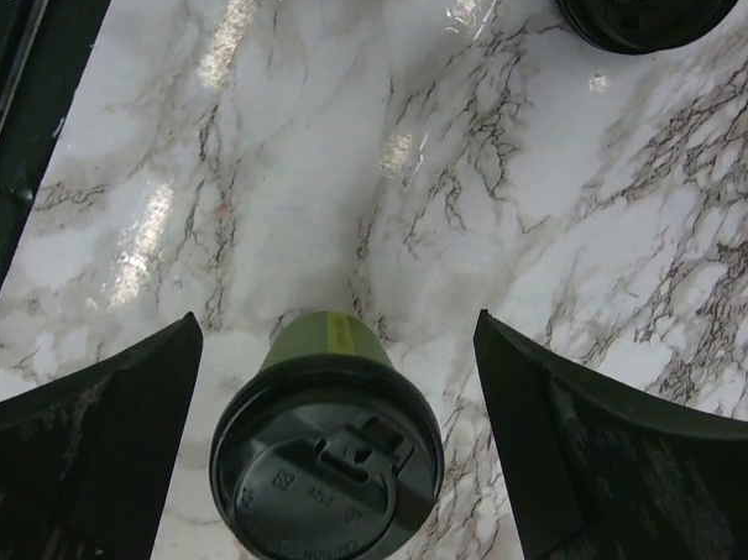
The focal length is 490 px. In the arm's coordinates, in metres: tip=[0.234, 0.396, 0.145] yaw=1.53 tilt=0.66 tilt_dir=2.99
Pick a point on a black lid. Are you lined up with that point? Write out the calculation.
Black lid: at (325, 467)
Spot straight below the gripper: (324, 251)
Gap right in the image ≈ -0.005 m
Gap up in the image ≈ -0.056 m
Image right, in the arm's axes = (cos(yaw), sin(yaw)) = (cos(1.53), sin(1.53)) = (0.041, 0.999)
Image up, in the arm's axes = (-sin(yaw), cos(yaw)) = (-0.999, 0.041)
Move = gap right * image right + gap up * image up = -0.005 * (0.041, 0.999) + (-0.056) * (-0.999, 0.041) = (0.056, -0.007) m
Target = tip + move = (0.234, 0.396) + (0.056, -0.007) = (0.290, 0.389) m
Length of the move = sqrt(0.056^2 + (-0.007)^2) = 0.056 m
Lined up (within 0.02 m)? 0.056 >= 0.02, so no
